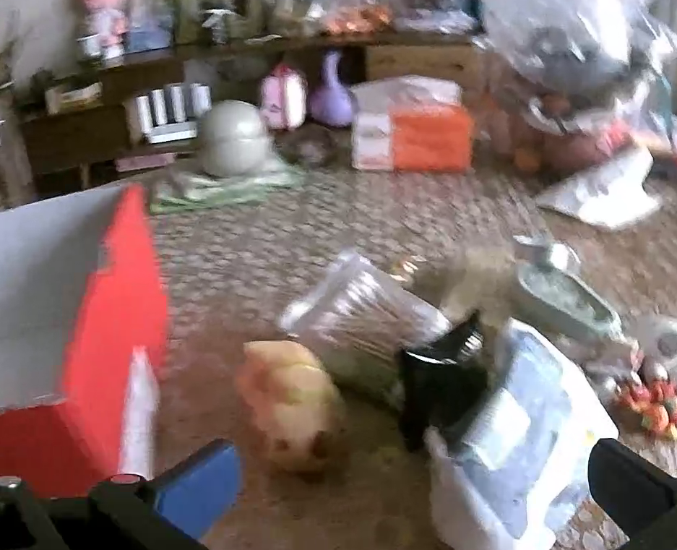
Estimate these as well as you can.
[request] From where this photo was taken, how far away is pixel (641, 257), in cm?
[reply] Roughly 43.3 centimetres.
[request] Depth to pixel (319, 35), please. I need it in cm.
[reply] Depth: 166.0 centimetres.
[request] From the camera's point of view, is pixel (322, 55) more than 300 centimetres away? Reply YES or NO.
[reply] NO
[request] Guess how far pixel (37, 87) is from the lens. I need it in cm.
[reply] 185.2 centimetres.
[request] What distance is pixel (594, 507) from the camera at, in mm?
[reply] Its depth is about 233 millimetres.
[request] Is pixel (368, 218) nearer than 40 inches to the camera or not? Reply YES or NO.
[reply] YES
